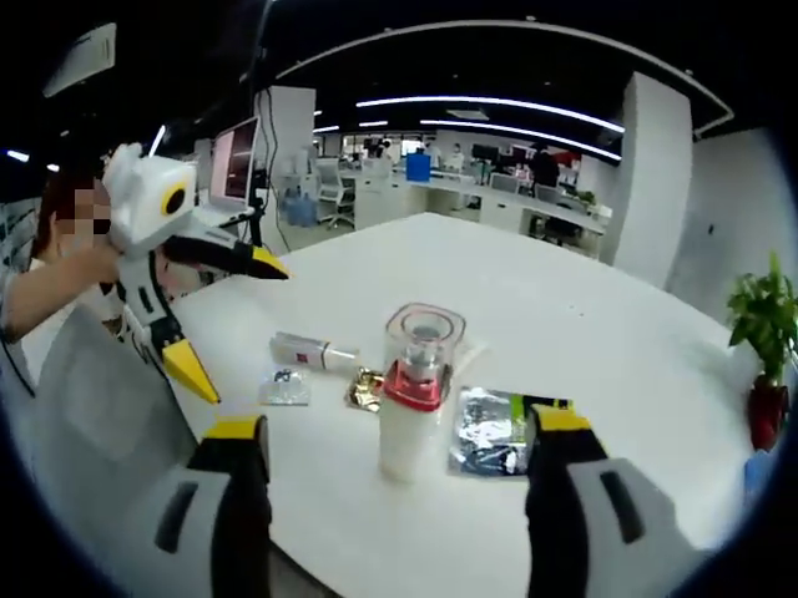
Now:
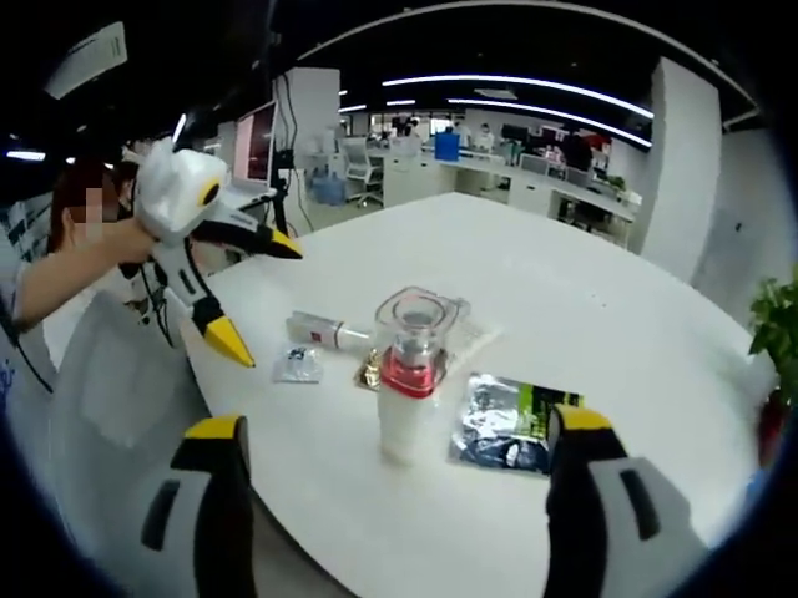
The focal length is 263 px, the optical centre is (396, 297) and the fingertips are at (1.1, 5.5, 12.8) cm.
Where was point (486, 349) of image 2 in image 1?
[473, 364]
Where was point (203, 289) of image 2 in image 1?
[163, 308]
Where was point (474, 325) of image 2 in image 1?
[465, 341]
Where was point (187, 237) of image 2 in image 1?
[153, 251]
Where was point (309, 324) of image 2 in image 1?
[294, 345]
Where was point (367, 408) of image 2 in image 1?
[361, 427]
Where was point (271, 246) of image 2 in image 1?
[252, 264]
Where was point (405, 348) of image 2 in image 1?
[414, 361]
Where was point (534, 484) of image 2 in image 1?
[523, 488]
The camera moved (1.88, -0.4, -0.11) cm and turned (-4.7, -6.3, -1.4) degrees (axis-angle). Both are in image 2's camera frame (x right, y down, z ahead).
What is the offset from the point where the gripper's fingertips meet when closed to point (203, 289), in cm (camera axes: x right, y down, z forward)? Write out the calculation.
Same point in image 1: (163, 308)
Lens distortion: too large to triangulate
Estimated depth ≈ 16.8 cm
Right of the camera ≈ -15.4 cm
Down from the camera ≈ -0.7 cm
From the fingertips = (right, down, depth) − fingertips = (-15.4, -0.7, 16.8) − (1.1, 5.5, 12.8) = (-16.5, -6.2, 4.0) cm
Would closing now pinch that exact spot? no
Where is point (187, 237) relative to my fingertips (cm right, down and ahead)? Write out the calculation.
Same point in image 1: (153, 251)
Lens distortion: too large to triangulate
Estimated depth ≈ 17.3 cm
Right of the camera ≈ -18.5 cm
Down from the camera ≈ -5.4 cm
From the fingertips = (right, down, depth) − fingertips = (-18.5, -5.4, 17.3) − (1.1, 5.5, 12.8) = (-19.6, -10.9, 4.5) cm
Would closing now pinch that exact spot? no
